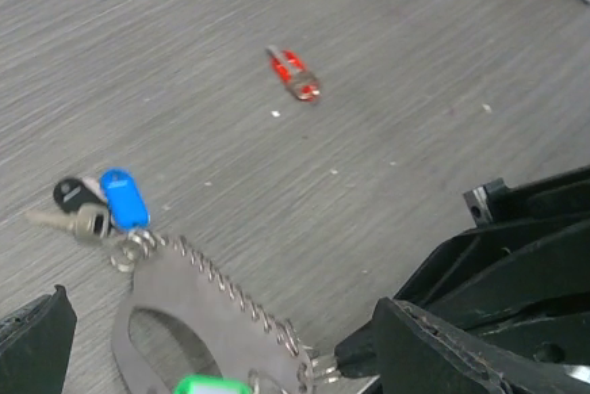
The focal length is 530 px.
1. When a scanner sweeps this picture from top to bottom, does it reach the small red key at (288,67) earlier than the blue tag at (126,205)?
Yes.
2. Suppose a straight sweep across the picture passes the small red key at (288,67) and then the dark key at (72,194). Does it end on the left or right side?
Left.
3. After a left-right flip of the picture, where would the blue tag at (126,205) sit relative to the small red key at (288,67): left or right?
Right.
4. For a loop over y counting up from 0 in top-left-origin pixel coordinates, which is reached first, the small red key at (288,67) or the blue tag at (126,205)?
The small red key.
